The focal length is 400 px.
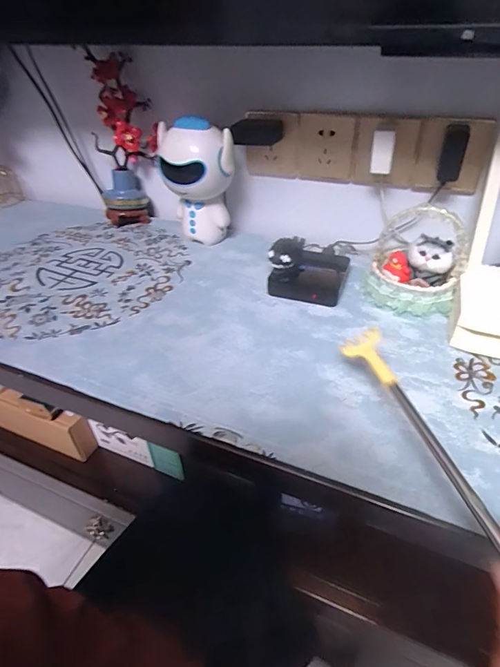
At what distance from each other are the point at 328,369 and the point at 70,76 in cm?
57.6

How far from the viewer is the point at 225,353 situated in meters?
0.46

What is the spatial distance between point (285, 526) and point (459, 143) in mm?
550

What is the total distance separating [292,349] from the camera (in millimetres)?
456

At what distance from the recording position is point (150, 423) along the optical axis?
0.39m

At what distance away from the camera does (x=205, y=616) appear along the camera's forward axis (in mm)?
393

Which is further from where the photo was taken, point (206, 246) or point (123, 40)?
point (206, 246)

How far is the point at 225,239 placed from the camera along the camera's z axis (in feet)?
2.18

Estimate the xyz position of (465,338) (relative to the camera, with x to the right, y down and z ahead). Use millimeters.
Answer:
(241, 6, 442)

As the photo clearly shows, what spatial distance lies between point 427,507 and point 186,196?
50.6cm

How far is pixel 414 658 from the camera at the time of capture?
515 mm

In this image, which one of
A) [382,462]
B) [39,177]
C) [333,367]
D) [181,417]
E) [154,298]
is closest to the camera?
[382,462]

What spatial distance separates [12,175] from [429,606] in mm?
1026

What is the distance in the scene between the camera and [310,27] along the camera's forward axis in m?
0.69

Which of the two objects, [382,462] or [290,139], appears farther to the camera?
[290,139]

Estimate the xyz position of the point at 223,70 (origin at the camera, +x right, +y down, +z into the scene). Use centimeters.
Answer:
(-3.6, -35.5, 53.5)

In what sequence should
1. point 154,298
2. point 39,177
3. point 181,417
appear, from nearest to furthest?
point 181,417, point 154,298, point 39,177

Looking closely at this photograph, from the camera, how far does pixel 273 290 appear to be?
0.55 meters

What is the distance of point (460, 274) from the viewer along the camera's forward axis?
48.7cm

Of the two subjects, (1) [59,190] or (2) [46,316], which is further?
(1) [59,190]

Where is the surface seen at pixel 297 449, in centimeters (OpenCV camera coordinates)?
(4.3, 10.4, 35.5)

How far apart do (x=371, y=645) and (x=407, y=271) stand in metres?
0.53

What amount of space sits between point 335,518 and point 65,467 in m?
0.41
